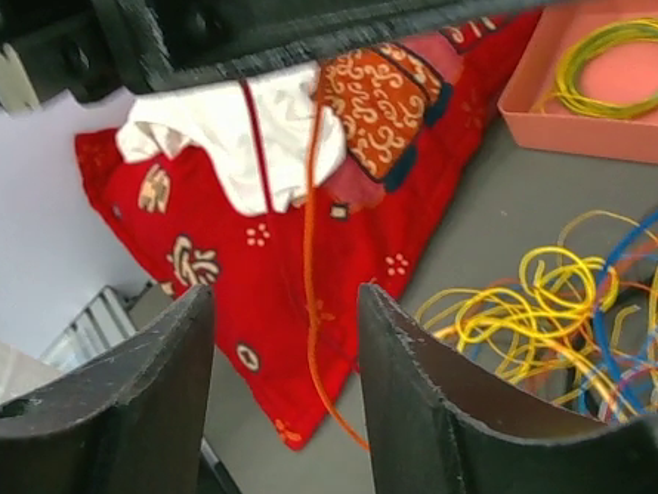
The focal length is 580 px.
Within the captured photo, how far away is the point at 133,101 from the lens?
74.4 centimetres

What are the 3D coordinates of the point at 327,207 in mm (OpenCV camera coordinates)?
(-2, -39, 567)

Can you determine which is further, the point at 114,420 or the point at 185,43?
the point at 185,43

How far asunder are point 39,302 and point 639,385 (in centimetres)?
72.4

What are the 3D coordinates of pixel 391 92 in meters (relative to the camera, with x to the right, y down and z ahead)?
(0.061, -0.152, 0.567)

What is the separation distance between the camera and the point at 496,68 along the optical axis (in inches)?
23.39

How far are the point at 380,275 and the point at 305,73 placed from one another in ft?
0.69

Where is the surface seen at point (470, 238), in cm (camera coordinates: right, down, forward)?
(14.1, -0.9, 58.5)

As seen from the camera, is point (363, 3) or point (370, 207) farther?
point (370, 207)

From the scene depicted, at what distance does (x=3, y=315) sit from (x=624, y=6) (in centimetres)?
85.1

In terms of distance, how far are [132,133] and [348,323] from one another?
336mm

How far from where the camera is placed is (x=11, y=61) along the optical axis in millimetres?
75

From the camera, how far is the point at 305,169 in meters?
0.56

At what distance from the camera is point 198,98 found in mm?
554

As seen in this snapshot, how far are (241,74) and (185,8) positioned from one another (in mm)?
14

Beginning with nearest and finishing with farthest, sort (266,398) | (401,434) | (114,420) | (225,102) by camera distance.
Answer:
(114,420) < (401,434) < (225,102) < (266,398)

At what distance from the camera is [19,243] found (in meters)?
0.74

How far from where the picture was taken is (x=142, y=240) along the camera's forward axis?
2.197ft

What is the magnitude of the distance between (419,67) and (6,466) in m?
0.57

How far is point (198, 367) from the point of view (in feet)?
0.37

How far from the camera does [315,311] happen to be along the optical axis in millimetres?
579

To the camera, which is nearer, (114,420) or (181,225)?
(114,420)

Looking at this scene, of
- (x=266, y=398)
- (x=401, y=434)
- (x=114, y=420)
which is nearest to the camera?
(x=114, y=420)
